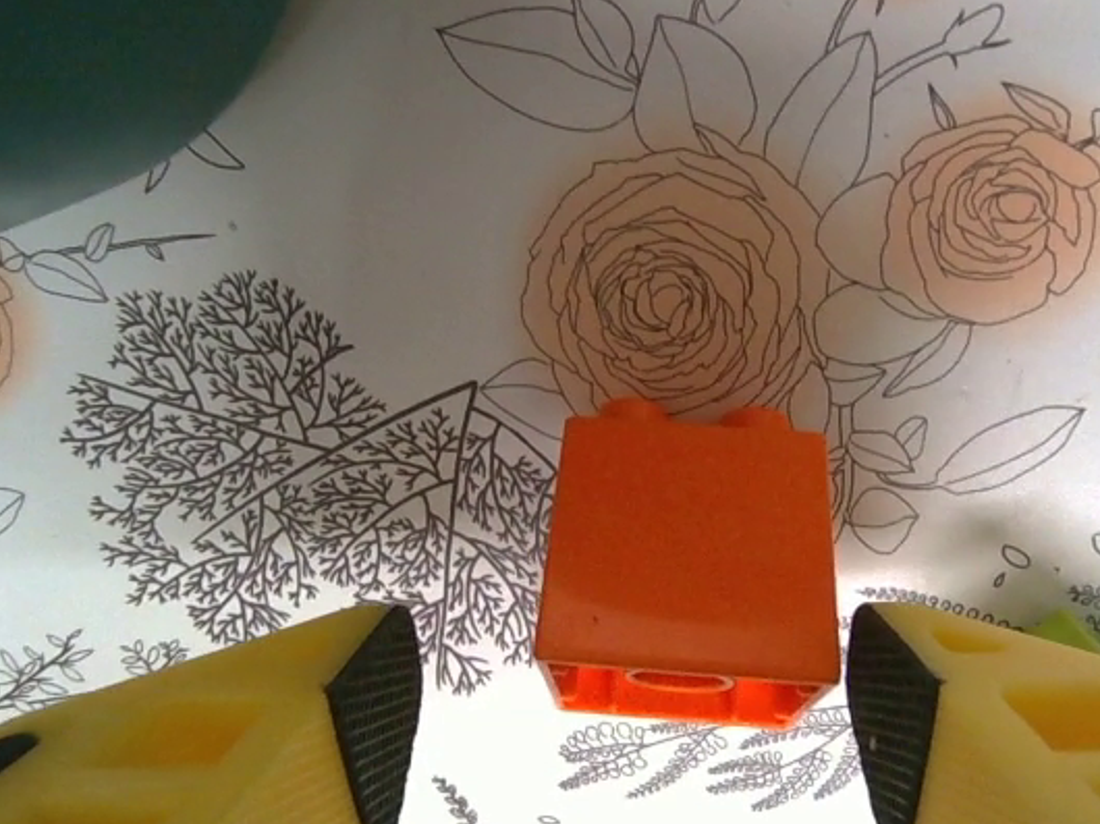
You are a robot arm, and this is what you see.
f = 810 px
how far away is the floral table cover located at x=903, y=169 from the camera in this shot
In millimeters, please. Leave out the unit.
101

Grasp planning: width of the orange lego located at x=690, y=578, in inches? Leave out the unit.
1.2

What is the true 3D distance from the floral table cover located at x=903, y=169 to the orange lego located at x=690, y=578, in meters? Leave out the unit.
0.057

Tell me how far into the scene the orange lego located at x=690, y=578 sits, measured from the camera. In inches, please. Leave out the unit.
3.2

